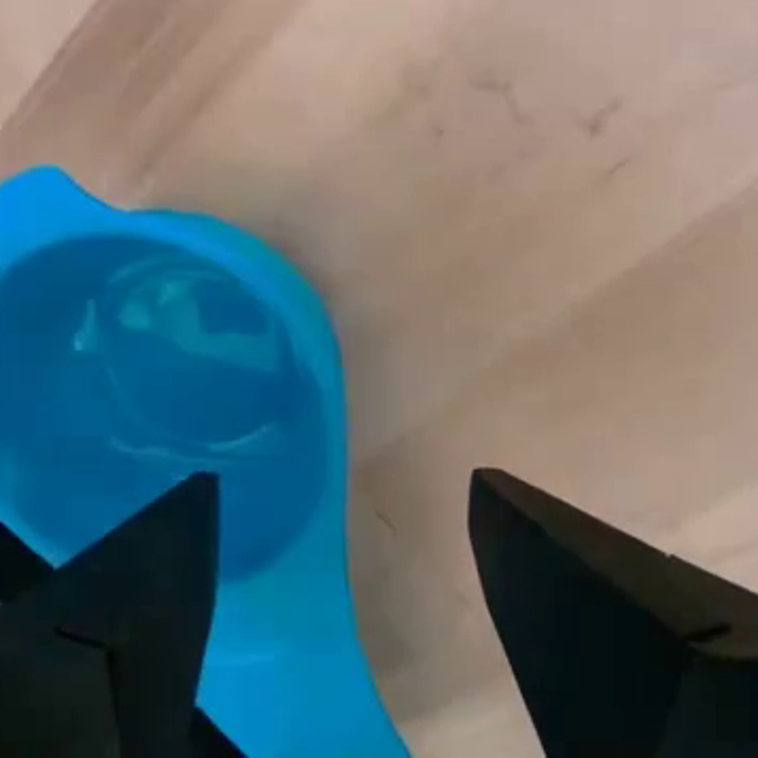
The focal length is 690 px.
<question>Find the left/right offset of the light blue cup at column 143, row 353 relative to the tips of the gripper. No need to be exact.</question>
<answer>For the light blue cup at column 143, row 353: 0.04 metres left.</answer>
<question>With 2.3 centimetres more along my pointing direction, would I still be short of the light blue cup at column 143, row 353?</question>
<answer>Yes</answer>
